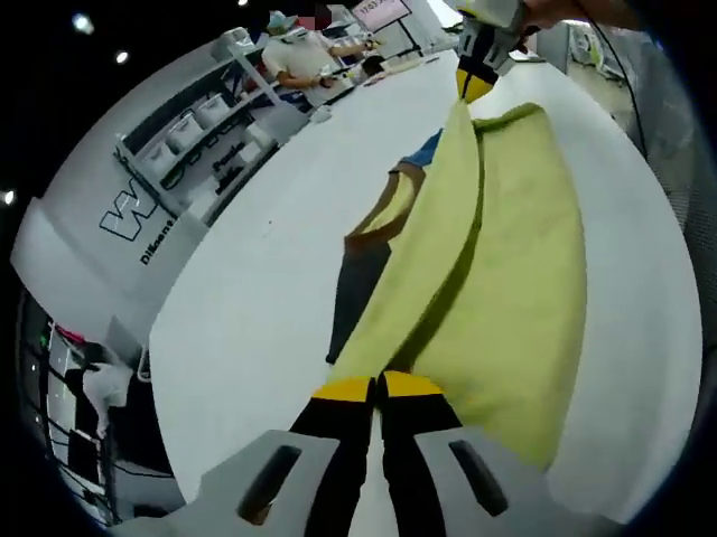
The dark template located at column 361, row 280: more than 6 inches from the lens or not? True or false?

true

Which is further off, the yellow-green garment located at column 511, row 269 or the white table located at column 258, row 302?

Looks like the white table.

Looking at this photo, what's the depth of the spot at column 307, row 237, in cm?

About 31.0 centimeters from the camera.

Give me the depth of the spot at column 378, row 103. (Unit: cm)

It's 63.9 centimeters away.

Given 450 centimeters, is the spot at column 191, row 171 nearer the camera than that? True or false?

true

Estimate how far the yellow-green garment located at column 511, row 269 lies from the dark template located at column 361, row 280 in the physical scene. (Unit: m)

Straight line: 0.124 meters.

